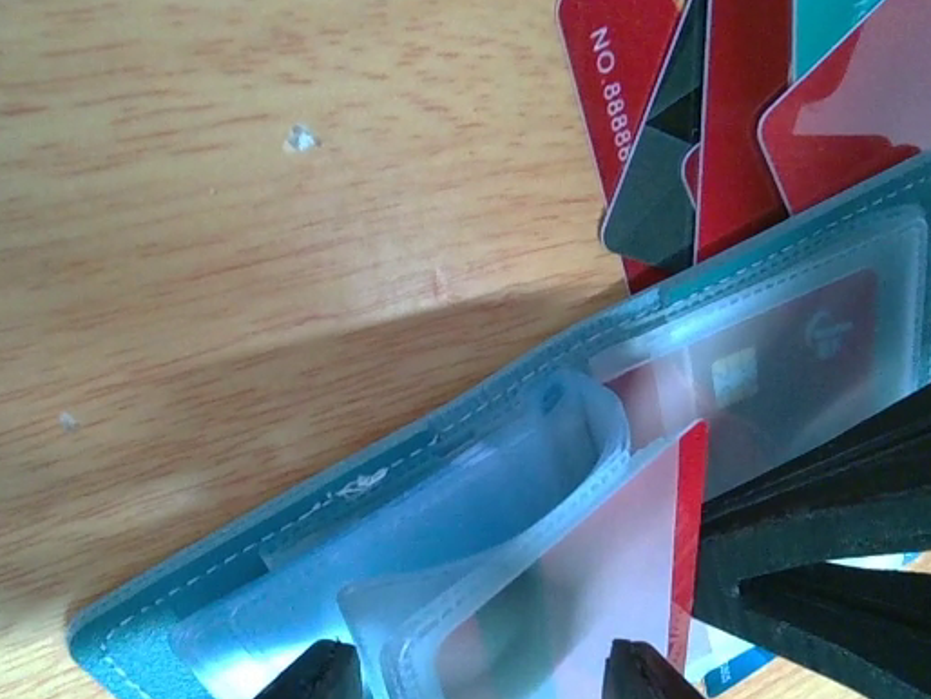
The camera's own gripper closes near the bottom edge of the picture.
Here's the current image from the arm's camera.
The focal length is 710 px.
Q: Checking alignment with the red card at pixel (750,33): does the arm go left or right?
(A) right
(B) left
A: A
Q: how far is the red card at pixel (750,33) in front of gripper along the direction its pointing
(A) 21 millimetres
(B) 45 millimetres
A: B
